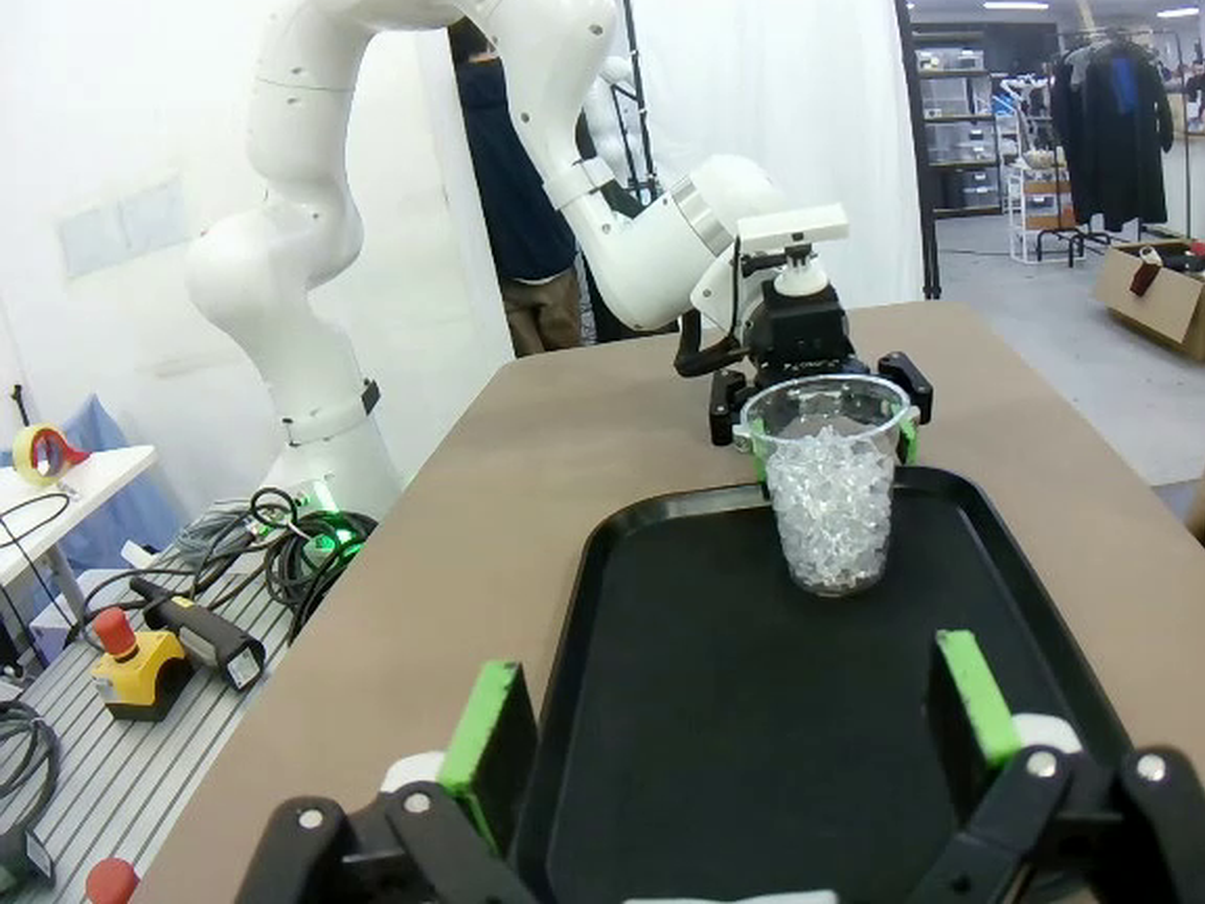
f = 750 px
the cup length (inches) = 4.8
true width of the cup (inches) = 2.9
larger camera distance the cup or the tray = cup
